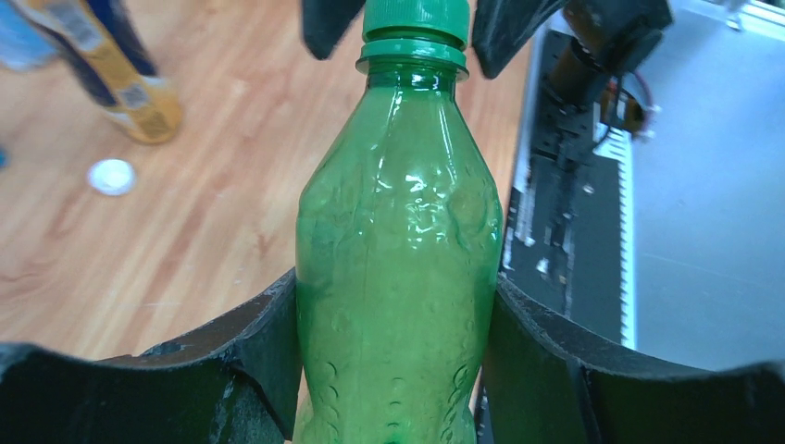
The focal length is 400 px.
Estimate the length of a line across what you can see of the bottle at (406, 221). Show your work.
Real size ≈ 5.5 cm
Endpoints: (297, 220), (502, 223)
Size in the image = sqrt((502 - 297)^2 + (223 - 220)^2) = 205 px
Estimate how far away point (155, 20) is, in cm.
42.7
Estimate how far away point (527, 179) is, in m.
0.415
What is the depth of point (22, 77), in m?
0.372
